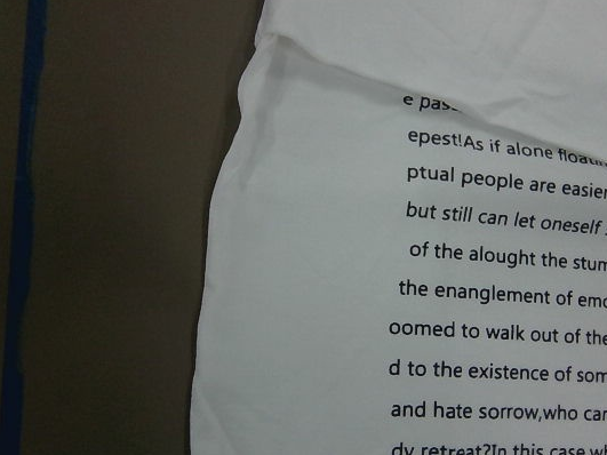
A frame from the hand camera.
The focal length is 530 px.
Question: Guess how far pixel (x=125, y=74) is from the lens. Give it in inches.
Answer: 11.3 inches

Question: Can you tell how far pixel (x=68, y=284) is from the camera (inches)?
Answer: 10.7 inches

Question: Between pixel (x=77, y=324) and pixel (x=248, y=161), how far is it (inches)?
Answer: 4.8 inches

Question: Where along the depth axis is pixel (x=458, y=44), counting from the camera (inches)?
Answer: 12.2 inches

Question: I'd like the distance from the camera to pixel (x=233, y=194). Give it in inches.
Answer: 11.2 inches

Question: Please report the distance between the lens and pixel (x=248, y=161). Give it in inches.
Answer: 11.4 inches

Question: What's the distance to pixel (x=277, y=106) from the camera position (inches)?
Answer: 11.7 inches

